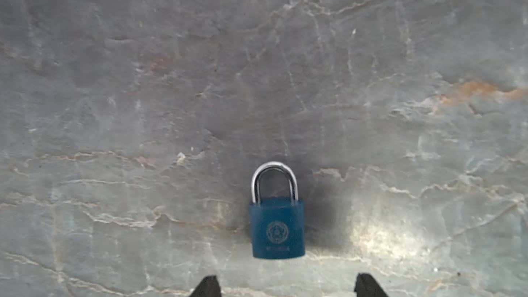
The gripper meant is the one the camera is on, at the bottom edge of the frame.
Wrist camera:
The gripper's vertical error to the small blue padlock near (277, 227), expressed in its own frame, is 11 millimetres up.
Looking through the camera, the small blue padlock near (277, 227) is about 109 millimetres away.
